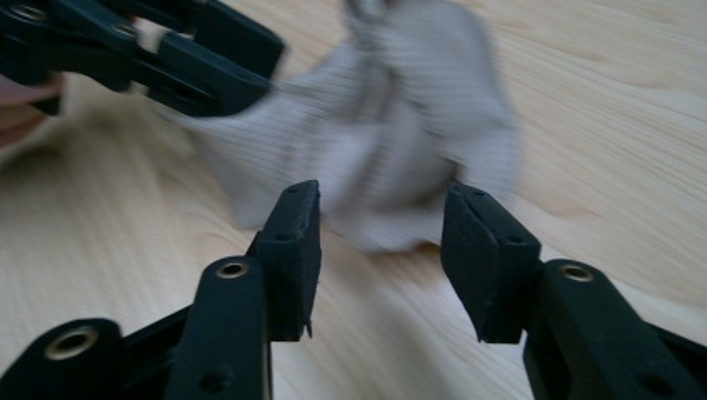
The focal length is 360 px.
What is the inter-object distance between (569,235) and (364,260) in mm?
84

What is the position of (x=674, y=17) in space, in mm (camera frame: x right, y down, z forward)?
(194, -110, 218)

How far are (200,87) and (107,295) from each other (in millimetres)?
96

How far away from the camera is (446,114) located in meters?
0.121

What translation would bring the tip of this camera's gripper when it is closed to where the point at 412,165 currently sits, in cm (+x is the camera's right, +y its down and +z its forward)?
(1.2, -1.8, 1.4)

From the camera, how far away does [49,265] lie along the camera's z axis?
15.9 centimetres

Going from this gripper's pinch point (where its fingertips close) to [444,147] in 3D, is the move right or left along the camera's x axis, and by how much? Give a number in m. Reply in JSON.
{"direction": "right", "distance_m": 0.020}

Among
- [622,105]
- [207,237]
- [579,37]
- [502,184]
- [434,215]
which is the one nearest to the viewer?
[502,184]

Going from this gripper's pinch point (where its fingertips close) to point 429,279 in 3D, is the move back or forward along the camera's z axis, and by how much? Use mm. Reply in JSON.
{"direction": "forward", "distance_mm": 29}

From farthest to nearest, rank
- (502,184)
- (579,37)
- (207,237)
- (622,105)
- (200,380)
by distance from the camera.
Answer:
(579,37), (622,105), (207,237), (502,184), (200,380)

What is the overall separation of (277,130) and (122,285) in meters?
0.096

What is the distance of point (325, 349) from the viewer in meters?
0.130

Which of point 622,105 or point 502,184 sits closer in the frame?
point 502,184

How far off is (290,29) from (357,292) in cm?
18.9

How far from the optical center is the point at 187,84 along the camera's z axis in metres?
0.122

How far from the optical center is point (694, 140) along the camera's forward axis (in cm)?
16.7

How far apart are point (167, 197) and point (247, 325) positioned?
0.466ft

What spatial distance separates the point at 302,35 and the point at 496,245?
214mm

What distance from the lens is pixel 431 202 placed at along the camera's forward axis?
14.1 centimetres

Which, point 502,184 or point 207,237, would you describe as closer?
point 502,184

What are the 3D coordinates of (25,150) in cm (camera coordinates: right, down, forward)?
(-18.2, -2.7, 20.0)

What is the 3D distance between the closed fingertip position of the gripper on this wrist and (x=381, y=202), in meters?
0.026

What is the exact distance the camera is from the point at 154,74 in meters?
0.121

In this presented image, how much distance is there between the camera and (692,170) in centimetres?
15.8

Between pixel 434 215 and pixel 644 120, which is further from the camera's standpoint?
pixel 644 120

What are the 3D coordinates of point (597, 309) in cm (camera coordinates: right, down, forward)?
(3.9, 1.7, 5.7)

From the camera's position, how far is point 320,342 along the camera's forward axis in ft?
0.432
